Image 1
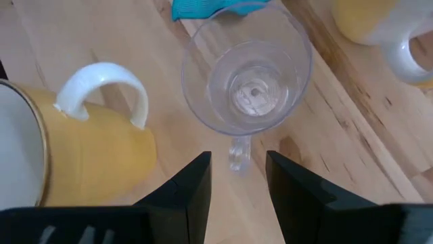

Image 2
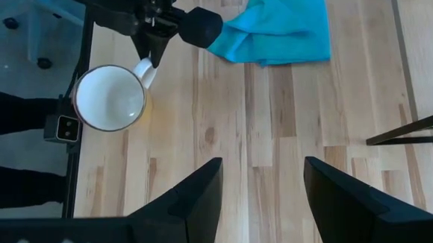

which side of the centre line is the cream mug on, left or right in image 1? left
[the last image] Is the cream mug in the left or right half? left
